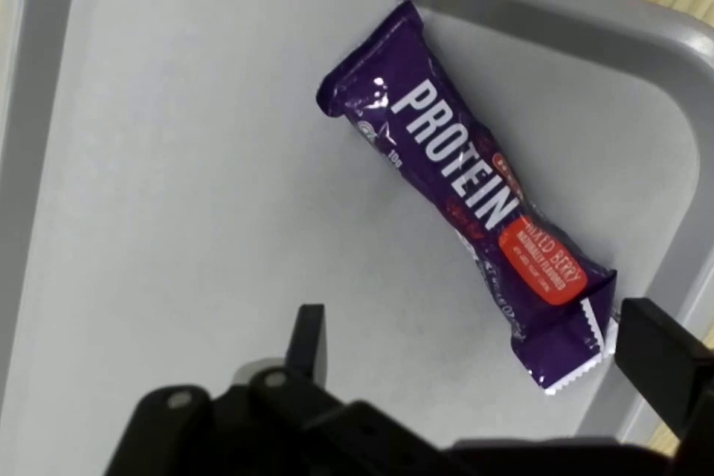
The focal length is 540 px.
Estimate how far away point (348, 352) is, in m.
0.243
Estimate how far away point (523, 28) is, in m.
0.199
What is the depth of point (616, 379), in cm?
22.0
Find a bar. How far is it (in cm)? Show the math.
Location: (465, 198)
Edge pixels: (359, 46), (594, 363)
Apparent size = sqrt((594 - 359)^2 + (363 - 46)^2) = 395 px
Physical size: about 14.7 cm
Distance = focal length * physical size / apparent size = 540 * 14.7 / 395 = 20.1 cm
